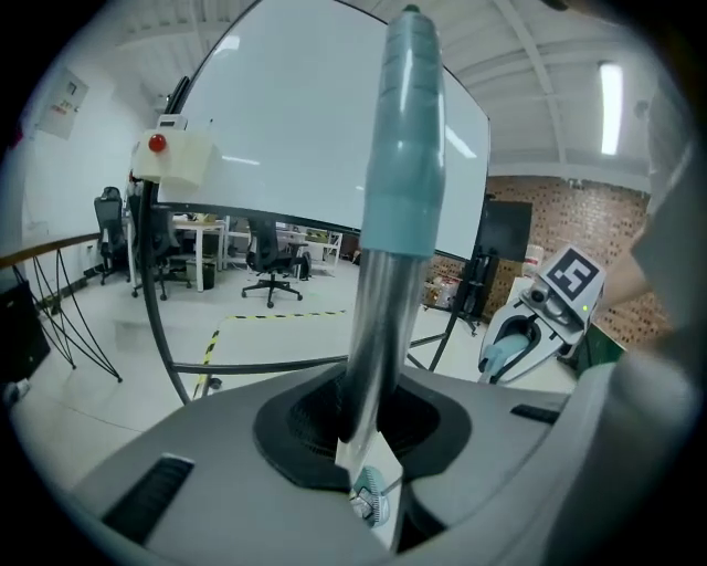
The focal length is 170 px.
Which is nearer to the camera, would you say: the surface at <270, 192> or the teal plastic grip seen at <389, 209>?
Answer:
the teal plastic grip seen at <389, 209>
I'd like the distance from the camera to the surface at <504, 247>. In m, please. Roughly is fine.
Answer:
about 1.57 m
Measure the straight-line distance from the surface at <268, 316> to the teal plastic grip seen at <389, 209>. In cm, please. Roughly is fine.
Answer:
about 161 cm
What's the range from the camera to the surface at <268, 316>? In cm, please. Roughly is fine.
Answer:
about 141 cm
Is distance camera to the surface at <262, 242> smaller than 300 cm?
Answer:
yes
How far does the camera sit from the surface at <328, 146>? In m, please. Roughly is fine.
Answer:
about 0.34 m
